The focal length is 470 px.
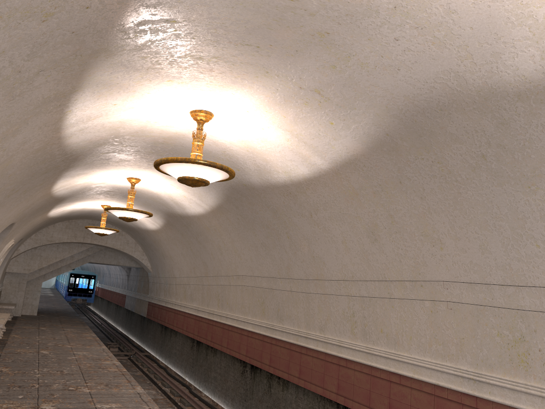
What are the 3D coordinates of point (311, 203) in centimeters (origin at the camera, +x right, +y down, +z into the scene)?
(59, -2, 717)

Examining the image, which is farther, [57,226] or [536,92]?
[57,226]

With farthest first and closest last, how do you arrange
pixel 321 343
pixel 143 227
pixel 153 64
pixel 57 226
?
pixel 57 226 → pixel 143 227 → pixel 321 343 → pixel 153 64

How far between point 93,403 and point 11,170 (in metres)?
3.66

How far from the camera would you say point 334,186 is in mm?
6413

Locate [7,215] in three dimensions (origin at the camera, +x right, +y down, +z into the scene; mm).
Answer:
(-4899, 211, 8715)

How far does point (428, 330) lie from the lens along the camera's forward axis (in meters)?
5.77

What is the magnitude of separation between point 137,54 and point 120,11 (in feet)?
2.82

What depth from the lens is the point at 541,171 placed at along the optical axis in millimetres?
4014

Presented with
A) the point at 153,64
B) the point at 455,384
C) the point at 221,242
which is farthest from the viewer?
the point at 221,242

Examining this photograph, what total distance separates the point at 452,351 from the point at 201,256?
8727 mm

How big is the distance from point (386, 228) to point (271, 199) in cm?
252

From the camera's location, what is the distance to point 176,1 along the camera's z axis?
3.31m

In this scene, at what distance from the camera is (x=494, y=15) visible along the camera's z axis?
3.23 metres

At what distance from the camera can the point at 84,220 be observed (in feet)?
61.3

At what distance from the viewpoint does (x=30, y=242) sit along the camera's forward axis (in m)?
17.8

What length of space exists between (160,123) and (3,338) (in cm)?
951

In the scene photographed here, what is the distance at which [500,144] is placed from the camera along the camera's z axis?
163 inches

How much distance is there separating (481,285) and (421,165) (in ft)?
4.69

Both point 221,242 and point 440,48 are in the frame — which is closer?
point 440,48

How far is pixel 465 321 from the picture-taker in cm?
526

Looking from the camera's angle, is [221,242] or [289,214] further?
[221,242]

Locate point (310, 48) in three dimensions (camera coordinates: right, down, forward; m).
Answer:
(0.33, -1.37, 4.15)
